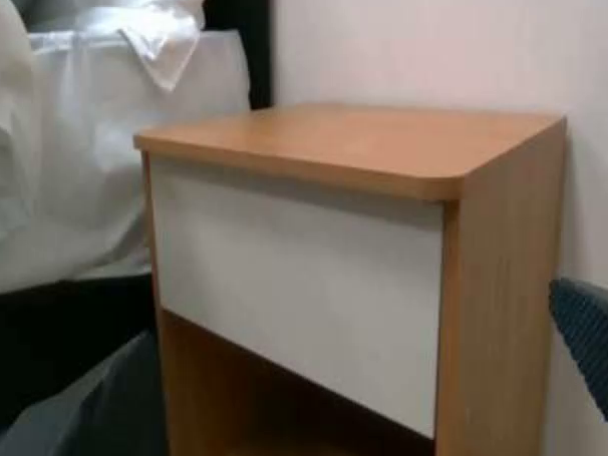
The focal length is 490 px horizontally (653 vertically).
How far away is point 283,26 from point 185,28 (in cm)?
19.8

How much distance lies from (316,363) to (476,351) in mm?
141

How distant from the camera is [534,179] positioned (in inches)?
18.63

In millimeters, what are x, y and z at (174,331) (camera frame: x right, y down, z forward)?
(-167, 100, 629)

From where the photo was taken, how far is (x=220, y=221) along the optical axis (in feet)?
1.612

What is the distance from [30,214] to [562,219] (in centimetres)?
59.7

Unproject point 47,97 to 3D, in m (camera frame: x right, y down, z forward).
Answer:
(-0.288, -0.110, 0.557)

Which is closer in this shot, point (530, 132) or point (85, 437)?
point (85, 437)

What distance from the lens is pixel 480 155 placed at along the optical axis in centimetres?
38.4

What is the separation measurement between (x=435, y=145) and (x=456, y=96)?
254mm

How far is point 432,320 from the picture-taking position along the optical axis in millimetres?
363

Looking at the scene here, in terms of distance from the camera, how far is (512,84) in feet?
1.962

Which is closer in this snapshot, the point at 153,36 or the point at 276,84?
the point at 153,36

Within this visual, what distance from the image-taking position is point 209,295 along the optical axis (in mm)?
529

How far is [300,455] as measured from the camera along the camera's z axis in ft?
2.291

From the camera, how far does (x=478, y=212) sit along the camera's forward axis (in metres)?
0.361

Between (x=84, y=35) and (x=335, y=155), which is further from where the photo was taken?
(x=84, y=35)
